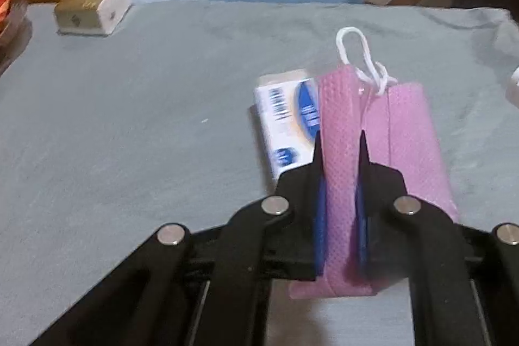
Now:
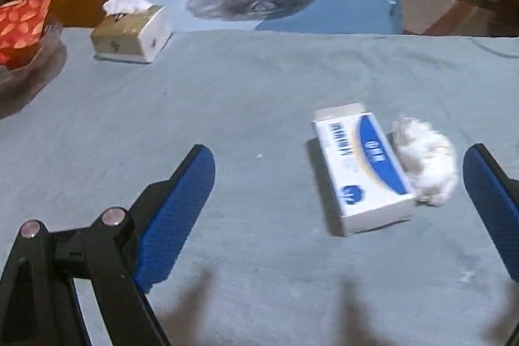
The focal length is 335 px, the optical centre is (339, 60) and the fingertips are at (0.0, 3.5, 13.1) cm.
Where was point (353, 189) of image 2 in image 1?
[287, 151]
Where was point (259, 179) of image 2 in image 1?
[206, 142]
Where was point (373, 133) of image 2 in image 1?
[309, 99]
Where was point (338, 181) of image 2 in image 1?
[273, 144]
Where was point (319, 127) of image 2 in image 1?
[258, 92]
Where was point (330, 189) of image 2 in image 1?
[265, 151]
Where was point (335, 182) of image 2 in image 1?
[270, 145]
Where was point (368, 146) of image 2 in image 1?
[304, 111]
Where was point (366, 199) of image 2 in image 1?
[298, 161]
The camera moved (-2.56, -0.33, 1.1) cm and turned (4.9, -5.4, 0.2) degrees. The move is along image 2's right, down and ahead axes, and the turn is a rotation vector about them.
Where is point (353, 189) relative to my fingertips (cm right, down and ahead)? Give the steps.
Match in image 1: (287, 151)
Lens distortion: small
Corrected for the turn = (287, 151) rotated by (-4.9, 5.4, -0.2) degrees = (318, 182)
Disparity in x = 318 - 353 = -35 px
Pixels from centre = 318 - 339 = -21 px
Depth = (focal length · move right - pixels from centre · move ahead) / disparity = (335 · (-2.56) - (-21) · 1.1) / (-35) = (-857.6 - (-23.1)) / (-35) = -834.5 / (-35) = 23.8 cm
Right of the camera ≈ 1.1 cm
Down from the camera ≈ 9.7 cm
Offset = (right, down, depth) - fingertips = (1.1, 9.7, 23.8) - (0.0, 3.5, 13.1) = (1.1, 6.2, 10.7) cm
Between the fingers? no
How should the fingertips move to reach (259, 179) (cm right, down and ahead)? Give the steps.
Match in image 1: (206, 142)
Lens distortion: too large to triangulate
Estimated depth ≈ 27.6 cm
Right of the camera ≈ -7.0 cm
Down from the camera ≈ 10.5 cm
Offset = (right, down, depth) - fingertips = (-7.0, 10.5, 27.6) - (0.0, 3.5, 13.1) = (-7.0, 7.0, 14.5) cm
Between the fingers? no
